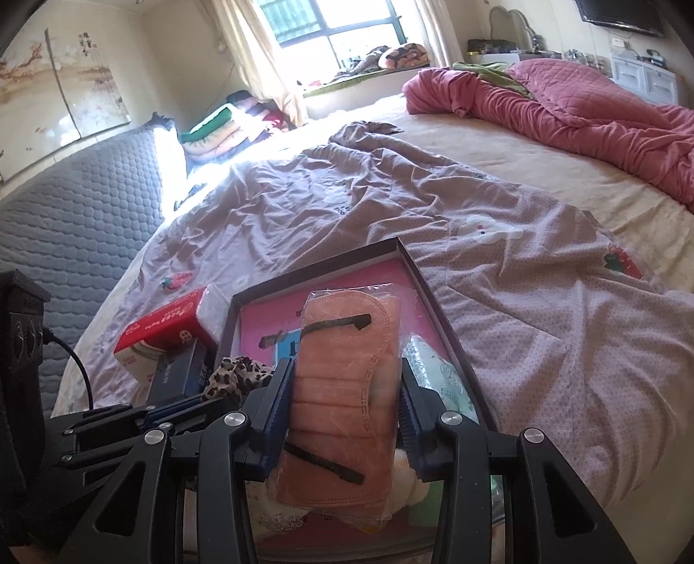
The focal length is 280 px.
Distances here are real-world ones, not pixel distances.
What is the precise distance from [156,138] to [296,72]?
86.74 inches

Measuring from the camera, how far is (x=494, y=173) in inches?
17.81

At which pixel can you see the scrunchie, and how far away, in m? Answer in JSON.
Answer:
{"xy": [236, 377], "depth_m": 0.160}

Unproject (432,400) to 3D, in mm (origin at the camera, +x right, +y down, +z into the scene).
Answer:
(30, 41, 88)

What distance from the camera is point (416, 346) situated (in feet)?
0.603

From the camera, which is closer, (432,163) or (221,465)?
(221,465)

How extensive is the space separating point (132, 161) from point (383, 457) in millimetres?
1580

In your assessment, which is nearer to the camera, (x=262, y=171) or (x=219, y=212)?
(x=219, y=212)

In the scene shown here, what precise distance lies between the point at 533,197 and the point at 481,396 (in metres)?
0.292

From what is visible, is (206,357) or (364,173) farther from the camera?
(364,173)

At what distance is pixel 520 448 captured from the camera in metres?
0.059

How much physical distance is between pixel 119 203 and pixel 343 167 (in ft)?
3.208

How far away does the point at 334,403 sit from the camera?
9.5cm

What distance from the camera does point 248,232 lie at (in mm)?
559

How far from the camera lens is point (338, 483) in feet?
0.261

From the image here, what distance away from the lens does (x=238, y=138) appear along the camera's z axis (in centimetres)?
160.9

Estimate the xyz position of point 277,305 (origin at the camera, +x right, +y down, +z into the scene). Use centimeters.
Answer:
(-8.7, 2.9, 34.1)

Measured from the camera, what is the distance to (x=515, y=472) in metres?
0.056
